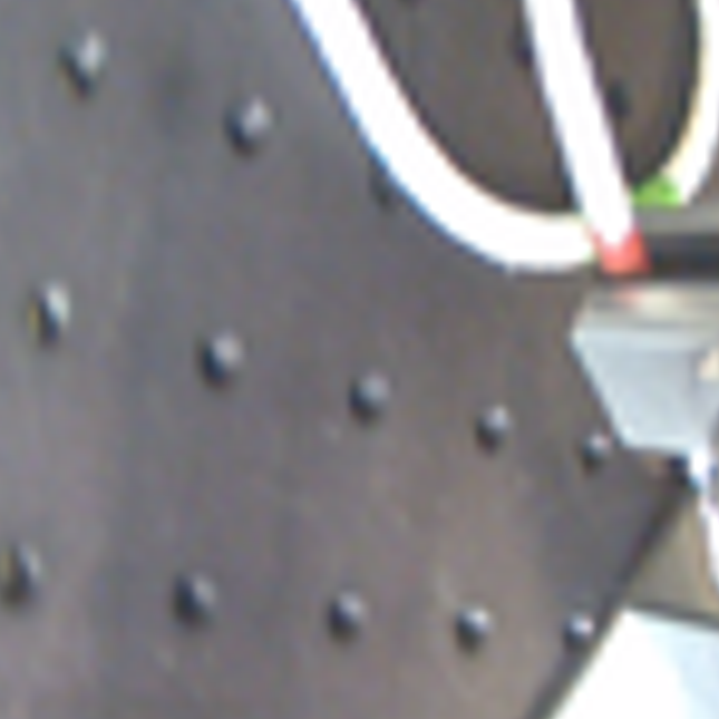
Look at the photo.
### What's the distance to the spot at pixel (383, 53) from the camera position?
A. 8 centimeters
B. 4 centimeters
C. 16 centimeters
D. 33 centimeters
C.

### From where this photo was taken, how far away is the spot at pixel (364, 383)?
A. 7 centimeters
B. 16 centimeters
B.

### Work out how far the spot at pixel (92, 616) is from the camera's viewpoint.
A. 27 centimeters
B. 6 centimeters
C. 13 centimeters
D. 3 centimeters
C.

### Roughly how far is the spot at pixel (92, 616) from the spot at pixel (490, 607) in the actual scene?
A. 5 centimeters
B. 7 centimeters
B.

### From where the camera stands, is the spot at pixel (383, 354) or the spot at pixel (14, 539) closer?
A. the spot at pixel (383, 354)
B. the spot at pixel (14, 539)
B.

### What distance separates the spot at pixel (500, 646) from the camera?
A. 9 centimeters
B. 4 centimeters
C. 17 centimeters
D. 34 centimeters
C.

